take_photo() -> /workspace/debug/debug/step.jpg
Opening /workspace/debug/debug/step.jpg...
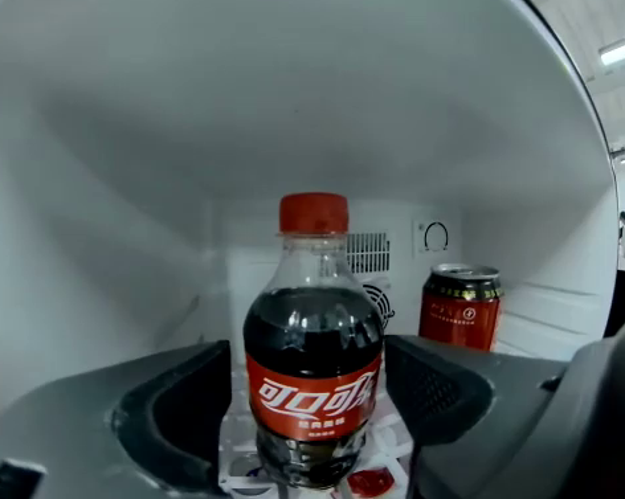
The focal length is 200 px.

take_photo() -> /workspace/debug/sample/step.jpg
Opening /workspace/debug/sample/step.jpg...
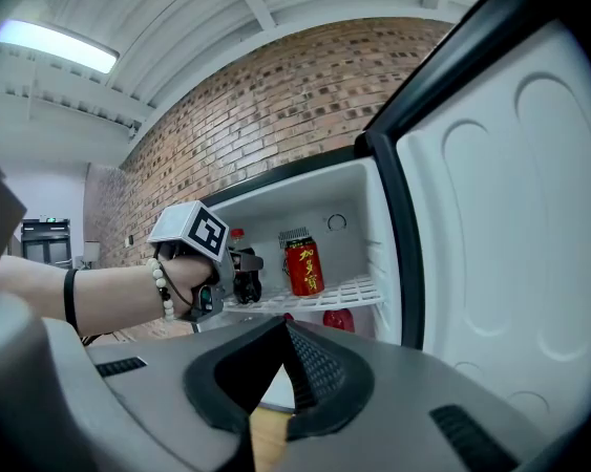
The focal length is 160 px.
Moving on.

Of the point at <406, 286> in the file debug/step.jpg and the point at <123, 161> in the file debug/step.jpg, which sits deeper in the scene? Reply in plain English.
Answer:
The point at <406, 286> in the file debug/step.jpg is the more distant one.
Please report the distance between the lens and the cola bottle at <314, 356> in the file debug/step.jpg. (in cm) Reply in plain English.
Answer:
8.5 cm from the camera.
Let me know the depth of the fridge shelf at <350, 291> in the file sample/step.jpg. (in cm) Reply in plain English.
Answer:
28.1 cm or so.
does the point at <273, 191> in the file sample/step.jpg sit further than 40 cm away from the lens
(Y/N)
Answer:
N
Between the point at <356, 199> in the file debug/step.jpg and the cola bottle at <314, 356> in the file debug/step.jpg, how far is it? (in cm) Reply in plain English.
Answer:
Looks like 17.3 cm.
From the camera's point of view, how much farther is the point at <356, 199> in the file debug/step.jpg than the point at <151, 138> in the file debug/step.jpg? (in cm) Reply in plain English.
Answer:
The gap is 14.8 cm.
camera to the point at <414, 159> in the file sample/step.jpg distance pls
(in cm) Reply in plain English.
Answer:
The depth is 10.6 cm.
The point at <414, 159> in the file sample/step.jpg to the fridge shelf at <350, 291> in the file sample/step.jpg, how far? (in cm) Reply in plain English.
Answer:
I'd say 24.1 cm.
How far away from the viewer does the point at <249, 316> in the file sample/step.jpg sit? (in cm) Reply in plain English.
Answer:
It's 38.5 cm away.
